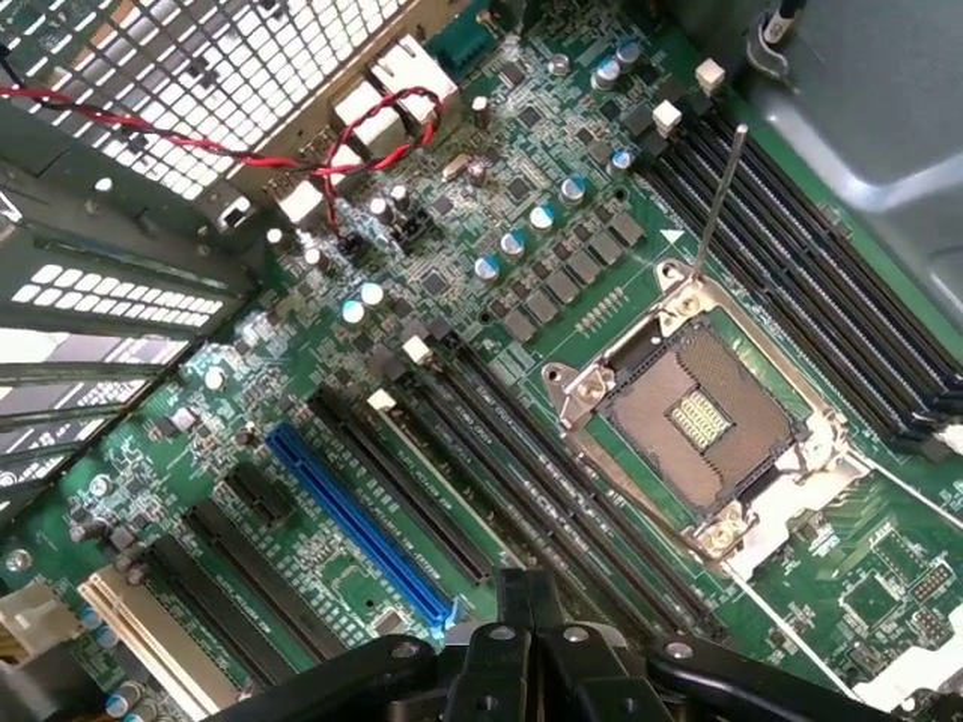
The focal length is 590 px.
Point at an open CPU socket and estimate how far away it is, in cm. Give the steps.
Pixel: (701, 412)
Endpoints: (623, 335), (790, 525)
Size in the image = sqrt((790 - 623)^2 + (525 - 335)^2) = 253 px
True size ≈ 8.7 cm
Depth = focal length * true size / size in the image = 590 * 8.7 / 253 = 20.3 cm
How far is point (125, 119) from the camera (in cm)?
13.2
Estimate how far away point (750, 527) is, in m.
0.208
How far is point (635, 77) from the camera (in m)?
0.215
